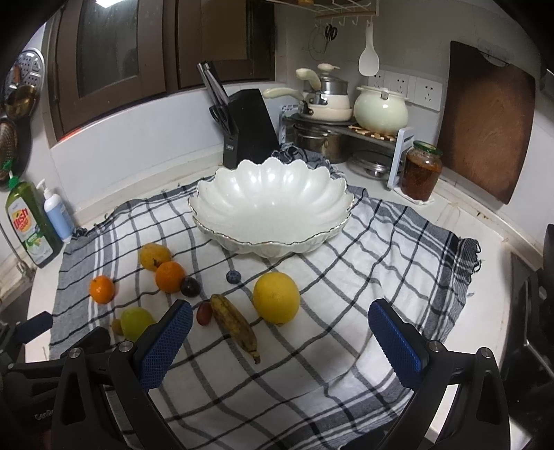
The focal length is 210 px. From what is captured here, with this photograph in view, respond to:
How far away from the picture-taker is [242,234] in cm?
36.5

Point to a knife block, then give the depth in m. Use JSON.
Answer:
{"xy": [247, 128], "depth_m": 0.511}

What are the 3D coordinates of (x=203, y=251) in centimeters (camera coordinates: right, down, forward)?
(-12.7, 2.2, 34.1)

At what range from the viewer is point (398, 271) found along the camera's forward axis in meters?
0.295

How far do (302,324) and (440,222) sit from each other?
42.0 cm

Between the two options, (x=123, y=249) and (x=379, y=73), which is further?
(x=379, y=73)

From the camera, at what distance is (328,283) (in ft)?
0.957

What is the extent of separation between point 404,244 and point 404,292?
0.355ft

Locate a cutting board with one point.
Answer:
[484,121]

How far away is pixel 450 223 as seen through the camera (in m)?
0.403

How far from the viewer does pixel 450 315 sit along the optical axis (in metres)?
0.217

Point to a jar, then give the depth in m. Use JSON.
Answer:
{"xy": [420, 171], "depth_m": 0.420}

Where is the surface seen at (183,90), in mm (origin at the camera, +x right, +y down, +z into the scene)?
(-291, -444, 482)

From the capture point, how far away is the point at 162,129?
0.469 meters

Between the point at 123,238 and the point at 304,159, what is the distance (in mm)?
516

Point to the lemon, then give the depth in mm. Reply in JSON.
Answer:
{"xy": [276, 296], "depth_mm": 225}

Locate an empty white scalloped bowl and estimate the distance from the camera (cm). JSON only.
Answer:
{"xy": [224, 222], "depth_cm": 38.5}

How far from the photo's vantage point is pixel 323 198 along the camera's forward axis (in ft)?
1.372

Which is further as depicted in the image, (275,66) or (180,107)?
(275,66)

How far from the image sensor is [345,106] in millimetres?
528

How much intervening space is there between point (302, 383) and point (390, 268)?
0.216 metres

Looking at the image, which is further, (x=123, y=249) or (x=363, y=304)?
(x=123, y=249)
